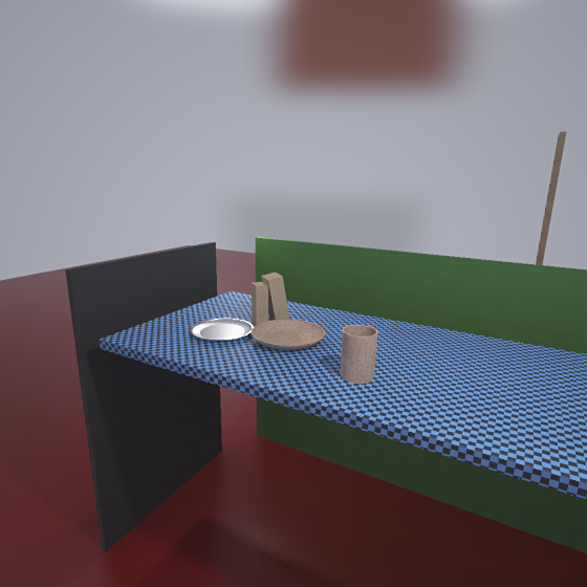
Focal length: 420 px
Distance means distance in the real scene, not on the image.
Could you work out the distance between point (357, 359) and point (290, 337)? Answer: Approximately 0.300 m.
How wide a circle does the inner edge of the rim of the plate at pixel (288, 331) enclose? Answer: Approximately 0.190 m.
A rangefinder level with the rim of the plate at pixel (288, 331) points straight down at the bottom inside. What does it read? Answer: Approximately 0.023 m.
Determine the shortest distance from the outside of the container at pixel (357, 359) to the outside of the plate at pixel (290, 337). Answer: Approximately 0.119 m.
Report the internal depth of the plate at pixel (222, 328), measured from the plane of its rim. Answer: Approximately 0.010 m.
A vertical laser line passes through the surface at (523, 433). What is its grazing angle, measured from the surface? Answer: Approximately 90 degrees.
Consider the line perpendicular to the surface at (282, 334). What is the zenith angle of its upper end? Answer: Approximately 1 degree.
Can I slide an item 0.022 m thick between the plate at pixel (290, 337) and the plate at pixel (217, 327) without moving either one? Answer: Nope.
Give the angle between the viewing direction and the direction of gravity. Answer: Approximately 74 degrees.
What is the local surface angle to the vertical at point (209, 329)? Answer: Approximately 88 degrees.
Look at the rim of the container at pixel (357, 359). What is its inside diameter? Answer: Approximately 0.070 m.
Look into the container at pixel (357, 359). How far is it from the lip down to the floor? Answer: Approximately 0.106 m.
